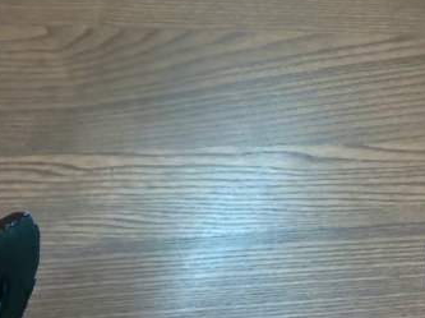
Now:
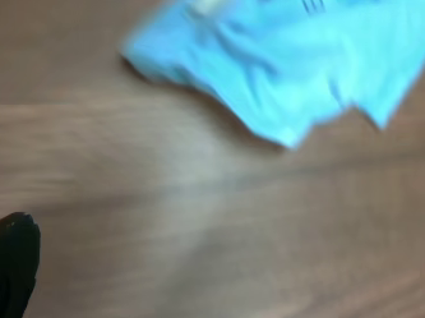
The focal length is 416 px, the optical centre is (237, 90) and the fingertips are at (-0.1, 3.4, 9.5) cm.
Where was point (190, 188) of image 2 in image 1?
[240, 236]
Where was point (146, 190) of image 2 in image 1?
[201, 235]
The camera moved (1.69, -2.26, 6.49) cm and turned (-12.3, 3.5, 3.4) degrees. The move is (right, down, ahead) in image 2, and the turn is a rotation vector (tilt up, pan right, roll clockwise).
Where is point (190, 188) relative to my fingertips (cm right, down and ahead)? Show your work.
Same point in image 1: (240, 236)
Lens distortion: small
With the camera's turn undone = (240, 236) rotated by (12.3, -3.5, -3.4) degrees = (221, 142)
Shift in y = 142 - 188 = -46 px
Pixels from centre = 142 - 90 = 52 px
Depth = (focal length * move down - pixels from centre * move ahead) / shift = (416 * (-2.26) - 52 * 6.49) / (-46) = (-940.16 - 337.48) / (-46) = -1277.64 / (-46) = 27.8 cm
Right of the camera = (x - centre x) * depth / focal length = (190 - 237) * 27.8 / 416 = -3.1 cm
Down from the camera = (y - centre y) * depth / focal length = (188 - 90) * 27.8 / 416 = 6.5 cm
From the fingertips = (right, down, depth) - fingertips = (-3.1, 6.5, 27.8) - (-0.1, 3.4, 9.5) = (-3.0, 3.1, 18.3) cm
Between the fingers? no
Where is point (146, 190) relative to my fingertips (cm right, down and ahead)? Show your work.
Same point in image 1: (201, 235)
Lens distortion: small
With the camera's turn undone = (201, 235) rotated by (12.3, -3.5, -3.4) degrees = (183, 144)
Shift in y = 144 - 190 = -46 px
Pixels from centre = 144 - 90 = 54 px
Depth = (focal length * move down - pixels from centre * move ahead) / shift = (416 * (-2.26) - 54 * 6.49) / (-46) = (-940.16 - 350.46) / (-46) = -1290.62 / (-46) = 28.1 cm
Right of the camera = (x - centre x) * depth / focal length = (146 - 237) * 28.1 / 416 = -6.1 cm
Down from the camera = (y - centre y) * depth / focal length = (190 - 90) * 28.1 / 416 = 6.8 cm
From the fingertips = (right, down, depth) - fingertips = (-6.1, 6.8, 28.1) - (-0.1, 3.4, 9.5) = (-6.0, 3.4, 18.6) cm
Between the fingers? no
